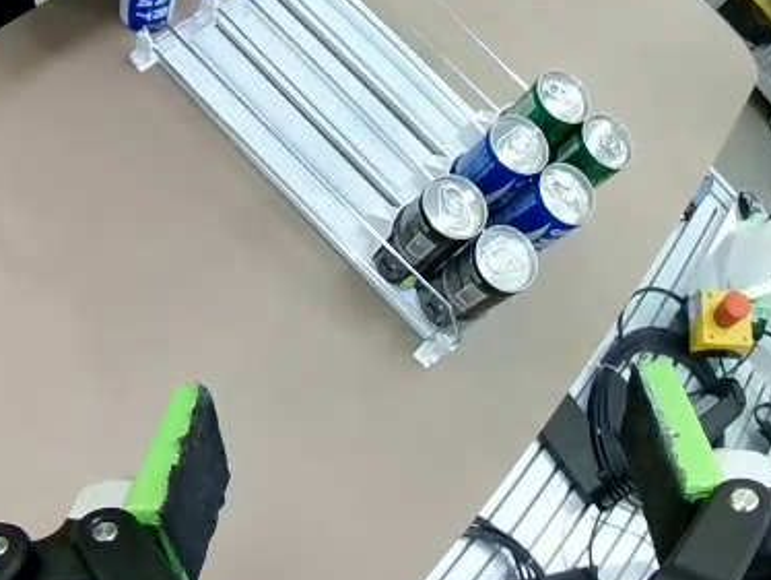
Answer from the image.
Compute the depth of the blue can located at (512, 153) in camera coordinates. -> 56.2 cm
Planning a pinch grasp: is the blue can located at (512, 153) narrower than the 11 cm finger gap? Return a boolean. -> true
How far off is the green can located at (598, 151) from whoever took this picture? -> 59.4 cm
